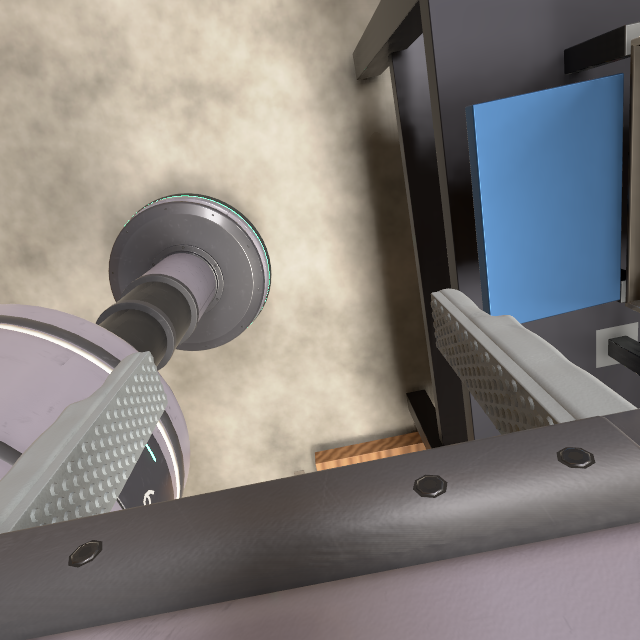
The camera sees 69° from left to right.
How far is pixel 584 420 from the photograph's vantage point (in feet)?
0.24

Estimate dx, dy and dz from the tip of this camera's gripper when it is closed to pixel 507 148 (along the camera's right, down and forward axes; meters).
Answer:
(0.213, -0.198, 0.321)

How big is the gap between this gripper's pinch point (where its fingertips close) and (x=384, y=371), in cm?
149.0

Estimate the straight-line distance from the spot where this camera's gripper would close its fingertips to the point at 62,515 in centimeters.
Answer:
9.7

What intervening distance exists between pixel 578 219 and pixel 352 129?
0.97 metres

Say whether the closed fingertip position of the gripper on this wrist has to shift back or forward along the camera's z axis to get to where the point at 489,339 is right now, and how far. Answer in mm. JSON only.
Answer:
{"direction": "back", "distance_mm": 54}

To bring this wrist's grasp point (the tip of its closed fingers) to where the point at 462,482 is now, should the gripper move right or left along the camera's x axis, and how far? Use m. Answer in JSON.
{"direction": "right", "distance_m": 0.030}

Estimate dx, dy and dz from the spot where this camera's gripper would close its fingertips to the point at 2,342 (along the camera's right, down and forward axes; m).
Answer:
(-0.259, 0.007, 0.209)

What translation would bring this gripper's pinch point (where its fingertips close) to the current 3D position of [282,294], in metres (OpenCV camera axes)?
(-0.114, -0.096, 1.351)

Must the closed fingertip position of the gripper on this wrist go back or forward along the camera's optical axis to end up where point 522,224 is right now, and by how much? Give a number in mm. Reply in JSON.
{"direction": "forward", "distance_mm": 350}

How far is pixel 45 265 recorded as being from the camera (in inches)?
57.85

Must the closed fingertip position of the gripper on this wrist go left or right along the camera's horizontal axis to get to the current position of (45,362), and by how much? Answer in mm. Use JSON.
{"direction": "left", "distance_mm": 222}

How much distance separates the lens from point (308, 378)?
164.1 centimetres

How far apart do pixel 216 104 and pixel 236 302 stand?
0.58 m

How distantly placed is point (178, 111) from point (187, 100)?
4.0cm

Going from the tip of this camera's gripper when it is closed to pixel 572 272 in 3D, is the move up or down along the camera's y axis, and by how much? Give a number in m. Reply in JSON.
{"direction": "up", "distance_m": 0.069}

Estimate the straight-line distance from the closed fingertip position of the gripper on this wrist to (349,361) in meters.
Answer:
1.45

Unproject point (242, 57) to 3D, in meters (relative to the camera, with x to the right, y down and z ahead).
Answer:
(-0.217, -0.735, 1.304)

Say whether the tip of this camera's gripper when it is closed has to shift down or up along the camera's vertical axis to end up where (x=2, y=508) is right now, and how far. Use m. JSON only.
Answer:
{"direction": "down", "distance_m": 0.029}

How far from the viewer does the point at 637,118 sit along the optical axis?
50.8 centimetres
